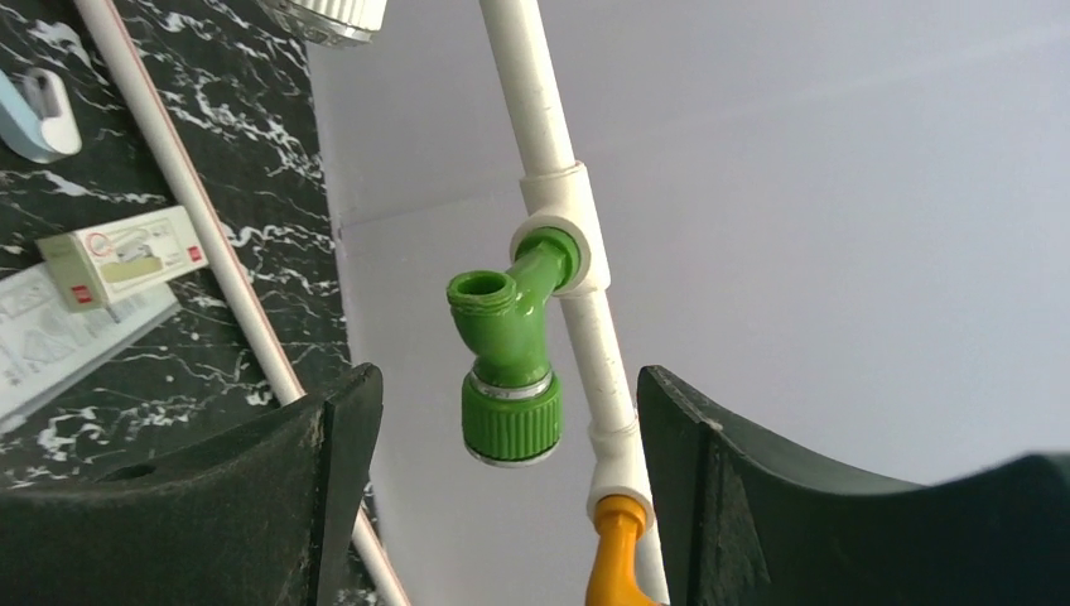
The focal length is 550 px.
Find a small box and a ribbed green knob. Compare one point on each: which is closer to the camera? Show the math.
Small box: at (109, 259), depth ≈ 38.7 cm
Ribbed green knob: at (510, 428), depth ≈ 19.1 cm
Comparison: 19.1 < 38.7
Answer: ribbed green knob
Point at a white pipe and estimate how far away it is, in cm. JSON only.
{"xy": [112, 37], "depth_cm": 45.0}
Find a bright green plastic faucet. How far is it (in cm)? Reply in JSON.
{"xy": [510, 392], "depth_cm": 18.8}
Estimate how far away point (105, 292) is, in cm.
38.1
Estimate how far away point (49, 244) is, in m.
0.372
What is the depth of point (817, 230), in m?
0.639
